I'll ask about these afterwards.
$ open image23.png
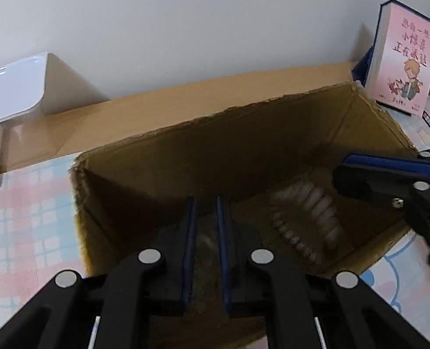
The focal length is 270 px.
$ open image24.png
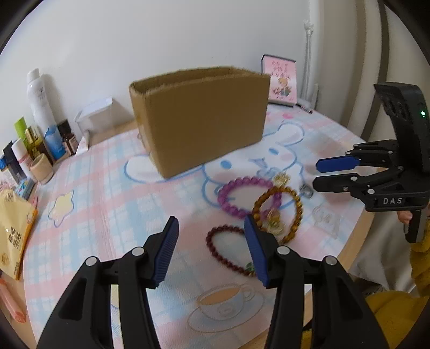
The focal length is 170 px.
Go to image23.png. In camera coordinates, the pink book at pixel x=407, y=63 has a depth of 11.2 in.
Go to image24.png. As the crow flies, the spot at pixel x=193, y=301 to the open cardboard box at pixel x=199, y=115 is 7.2 in.
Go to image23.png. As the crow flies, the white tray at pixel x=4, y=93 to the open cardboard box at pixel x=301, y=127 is 10.2 in.
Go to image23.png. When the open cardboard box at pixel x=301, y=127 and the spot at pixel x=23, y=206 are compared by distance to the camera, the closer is the open cardboard box at pixel x=301, y=127.
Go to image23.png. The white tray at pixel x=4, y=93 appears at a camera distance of 7.3 in.
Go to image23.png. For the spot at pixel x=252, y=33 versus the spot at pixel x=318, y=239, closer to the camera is the spot at pixel x=318, y=239.
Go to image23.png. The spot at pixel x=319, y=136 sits 7.4 in from the camera.
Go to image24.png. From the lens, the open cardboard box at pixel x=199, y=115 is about 6.8 in away.
